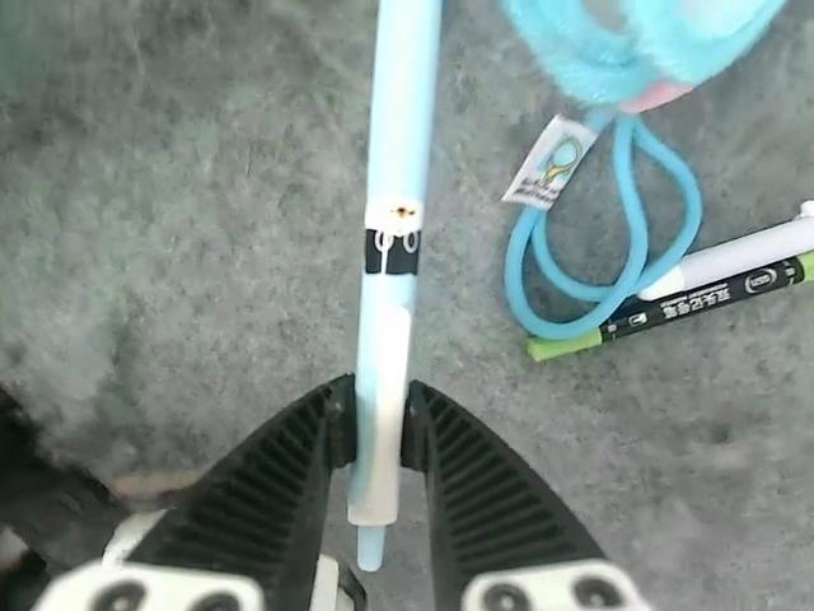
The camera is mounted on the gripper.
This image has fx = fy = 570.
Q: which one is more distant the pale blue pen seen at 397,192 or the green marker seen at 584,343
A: The green marker
